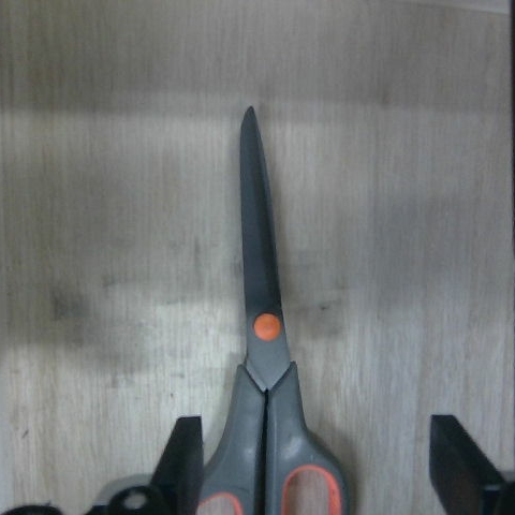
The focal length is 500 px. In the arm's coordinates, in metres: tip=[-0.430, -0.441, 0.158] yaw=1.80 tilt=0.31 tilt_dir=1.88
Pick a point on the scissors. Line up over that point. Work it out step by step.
Scissors: pixel (266, 445)
Going straight down, the gripper lands at: (283, 403)
Offset right in the picture ≈ -0.006 m
Offset up in the picture ≈ -0.017 m
Picture right, in the arm's axes = (cos(yaw), sin(yaw)) = (cos(1.80), sin(1.80)) = (-0.227, 0.974)
Picture up, in the arm's axes = (-sin(yaw), cos(yaw)) = (-0.974, -0.227)
Move = offset right × picture right + offset up × picture up = -0.006 × (-0.227, 0.974) + (-0.017) × (-0.974, -0.227) = (0.018, -0.002) m
Goal = tip + move = (-0.430, -0.441) + (0.018, -0.002) = (-0.412, -0.443) m
Length of the move = √(0.018² + (-0.002)²) = 0.018 m
Lined up to begin with (within 0.02 m)? 0.018 < 0.02, so yes
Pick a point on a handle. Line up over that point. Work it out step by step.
Handle: pixel (292, 451)
Going straight down, the gripper lands at: (283, 403)
Offset right in the picture ≈ 0.003 m
Offset up in the picture ≈ -0.018 m
Picture right, in the arm's axes = (cos(yaw), sin(yaw)) = (cos(1.80), sin(1.80)) = (-0.227, 0.974)
Picture up, in the arm's axes = (-sin(yaw), cos(yaw)) = (-0.974, -0.227)
Move = offset right × picture right + offset up × picture up = 0.003 × (-0.227, 0.974) + (-0.018) × (-0.974, -0.227) = (0.017, 0.007) m
Goal = tip + move = (-0.430, -0.441) + (0.017, 0.007) = (-0.413, -0.434) m
Length of the move = √(0.017² + 0.007²) = 0.018 m
Lined up to begin with (within 0.02 m)? 0.018 < 0.02, so yes
